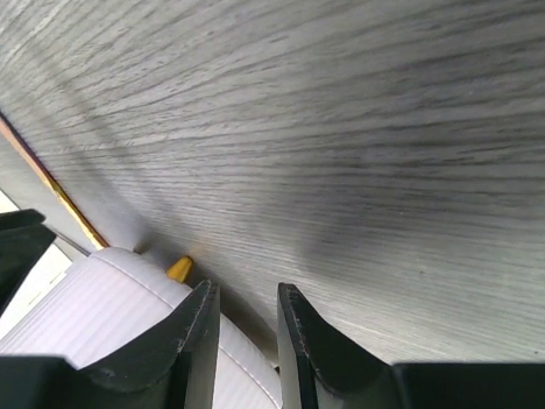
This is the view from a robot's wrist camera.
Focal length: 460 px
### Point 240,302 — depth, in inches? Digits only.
9

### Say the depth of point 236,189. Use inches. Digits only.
5

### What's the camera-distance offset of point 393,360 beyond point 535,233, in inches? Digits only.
3

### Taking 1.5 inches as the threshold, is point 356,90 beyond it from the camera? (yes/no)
Yes.

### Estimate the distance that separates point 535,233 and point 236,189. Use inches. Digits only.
3

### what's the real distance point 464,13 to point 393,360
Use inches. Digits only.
5

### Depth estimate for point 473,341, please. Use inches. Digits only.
5

